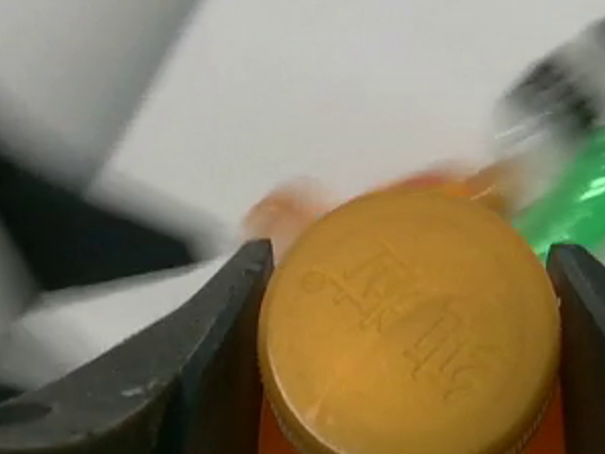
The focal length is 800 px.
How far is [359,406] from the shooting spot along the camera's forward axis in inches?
4.14

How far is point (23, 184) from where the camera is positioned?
30.3cm

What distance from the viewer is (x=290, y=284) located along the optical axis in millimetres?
116

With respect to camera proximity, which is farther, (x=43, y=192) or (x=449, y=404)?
(x=43, y=192)

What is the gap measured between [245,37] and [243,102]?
8.4 cm

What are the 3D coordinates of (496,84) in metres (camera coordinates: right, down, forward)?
(0.154, -0.114, 0.622)

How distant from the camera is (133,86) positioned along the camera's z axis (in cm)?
98.7

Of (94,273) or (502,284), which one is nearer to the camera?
(502,284)

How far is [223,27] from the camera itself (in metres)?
0.865

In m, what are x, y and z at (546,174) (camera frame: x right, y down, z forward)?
(0.169, -0.036, 0.539)

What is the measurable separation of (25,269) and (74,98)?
0.665 metres

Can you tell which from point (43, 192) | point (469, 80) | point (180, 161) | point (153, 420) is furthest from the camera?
point (180, 161)

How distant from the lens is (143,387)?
0.088 metres

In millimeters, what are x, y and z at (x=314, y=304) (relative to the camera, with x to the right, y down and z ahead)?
(2, 10, 113)

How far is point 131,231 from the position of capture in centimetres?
31.1

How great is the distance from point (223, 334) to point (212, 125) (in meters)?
0.719

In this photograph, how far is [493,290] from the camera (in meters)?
0.109

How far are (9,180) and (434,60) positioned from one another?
0.445 meters

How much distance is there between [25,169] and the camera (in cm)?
30.2

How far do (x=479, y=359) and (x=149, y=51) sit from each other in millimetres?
935

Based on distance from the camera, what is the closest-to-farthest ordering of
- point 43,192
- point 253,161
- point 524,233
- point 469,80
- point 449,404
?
point 449,404, point 43,192, point 524,233, point 469,80, point 253,161

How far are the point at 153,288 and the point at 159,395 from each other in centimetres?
69.4

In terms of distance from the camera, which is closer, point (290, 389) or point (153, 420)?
point (153, 420)
